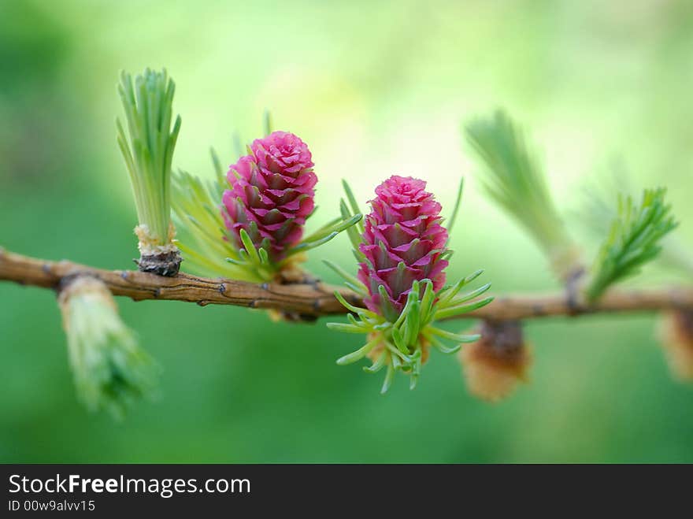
the green foliage sprout at (149, 147) range from camera ... 11 centimetres
object length the green foliage sprout at (149, 147) ... 2 centimetres
distance camera to the pink larch cone at (401, 242) ... 11 centimetres
